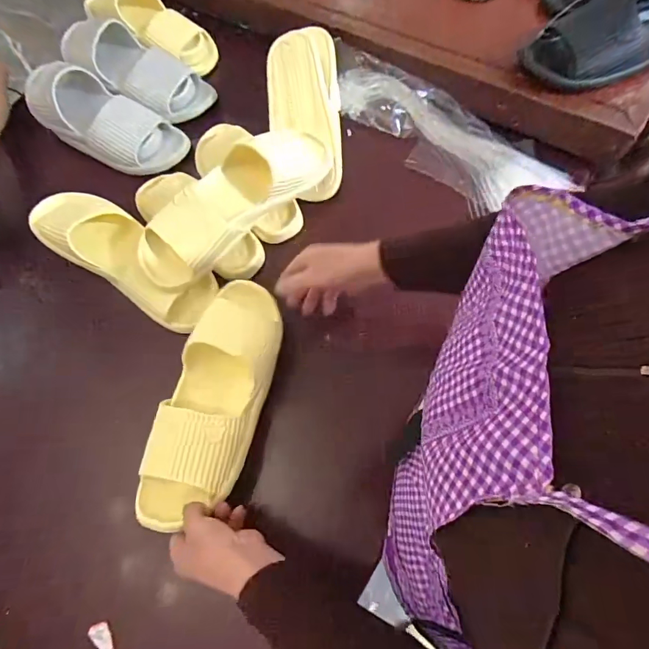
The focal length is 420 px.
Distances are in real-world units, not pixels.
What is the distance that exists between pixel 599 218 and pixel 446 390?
0.130 m

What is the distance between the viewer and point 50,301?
2.467 ft

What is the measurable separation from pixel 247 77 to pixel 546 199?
77.3 cm

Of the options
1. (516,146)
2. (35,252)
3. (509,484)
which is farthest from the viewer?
(35,252)

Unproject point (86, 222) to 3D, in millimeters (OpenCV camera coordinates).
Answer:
(-324, -138, 576)

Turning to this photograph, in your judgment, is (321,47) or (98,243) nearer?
(98,243)

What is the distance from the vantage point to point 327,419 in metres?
0.597

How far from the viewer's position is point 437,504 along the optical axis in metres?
0.234

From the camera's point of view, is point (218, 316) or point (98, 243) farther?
point (98, 243)

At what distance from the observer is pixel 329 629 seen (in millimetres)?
478

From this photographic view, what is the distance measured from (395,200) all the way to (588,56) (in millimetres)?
335

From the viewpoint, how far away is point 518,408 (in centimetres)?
20.5

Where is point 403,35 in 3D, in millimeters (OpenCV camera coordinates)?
(130, -475, 697)

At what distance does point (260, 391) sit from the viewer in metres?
0.496

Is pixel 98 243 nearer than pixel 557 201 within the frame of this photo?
No

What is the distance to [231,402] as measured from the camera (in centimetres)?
50.0

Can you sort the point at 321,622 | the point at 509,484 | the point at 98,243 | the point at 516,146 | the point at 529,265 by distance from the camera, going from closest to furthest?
the point at 509,484, the point at 529,265, the point at 321,622, the point at 98,243, the point at 516,146

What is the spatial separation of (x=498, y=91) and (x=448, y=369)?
1.755 feet

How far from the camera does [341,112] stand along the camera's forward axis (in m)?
0.712

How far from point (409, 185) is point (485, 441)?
0.546 m

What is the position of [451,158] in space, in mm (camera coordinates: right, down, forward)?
(203, -267, 681)

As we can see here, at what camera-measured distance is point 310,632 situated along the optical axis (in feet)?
1.559

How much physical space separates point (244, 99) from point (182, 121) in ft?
0.477
